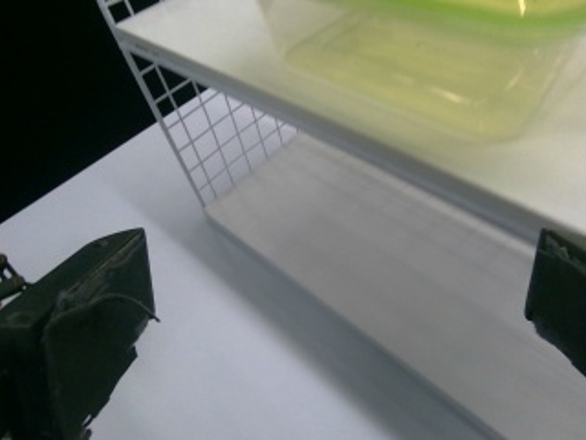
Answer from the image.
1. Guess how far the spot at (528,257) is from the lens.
Close to 31.1 cm.
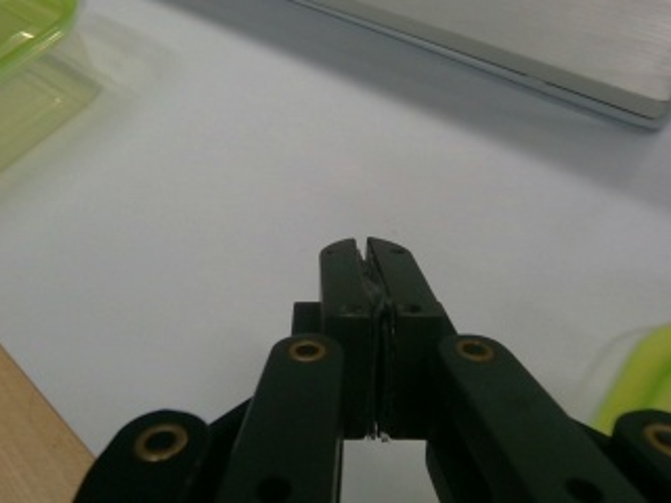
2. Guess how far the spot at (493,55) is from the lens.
Close to 22.9 cm.
